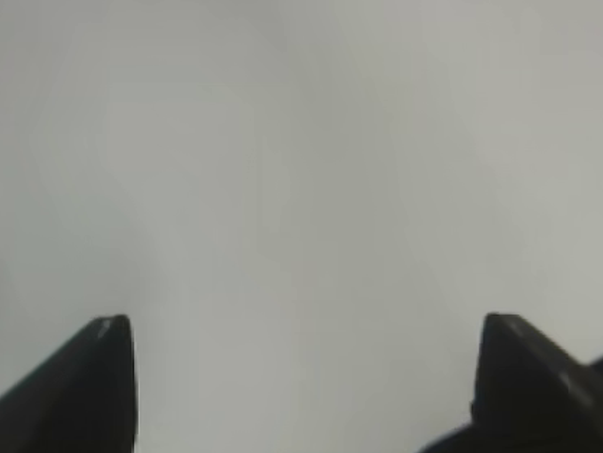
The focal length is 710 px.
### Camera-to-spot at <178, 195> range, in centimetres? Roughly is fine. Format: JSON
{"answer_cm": 30}

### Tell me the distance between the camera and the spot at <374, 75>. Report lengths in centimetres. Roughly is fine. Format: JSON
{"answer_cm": 31}

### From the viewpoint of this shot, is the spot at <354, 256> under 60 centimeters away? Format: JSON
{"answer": true}

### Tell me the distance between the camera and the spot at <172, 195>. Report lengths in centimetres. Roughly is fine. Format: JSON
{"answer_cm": 30}

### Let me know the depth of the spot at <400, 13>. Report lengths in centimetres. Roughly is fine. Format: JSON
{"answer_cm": 31}

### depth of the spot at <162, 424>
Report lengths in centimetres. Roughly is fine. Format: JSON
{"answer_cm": 30}

